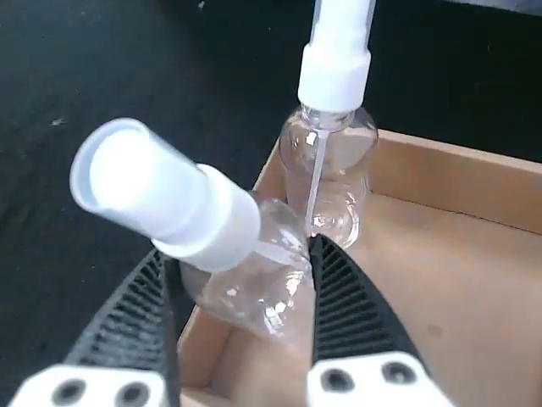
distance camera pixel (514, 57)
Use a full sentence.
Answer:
Pixel (514, 57) appears at a camera distance of 27.0 centimeters.
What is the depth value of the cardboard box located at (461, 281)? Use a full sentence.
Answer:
From the viewpoint of this photo, the cardboard box located at (461, 281) is 20.5 centimeters away.
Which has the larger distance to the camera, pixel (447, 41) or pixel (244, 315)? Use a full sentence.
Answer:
Checking pixel (447, 41) against pixel (244, 315), the farther from the camera turns out to be pixel (447, 41).
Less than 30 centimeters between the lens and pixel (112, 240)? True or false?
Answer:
true
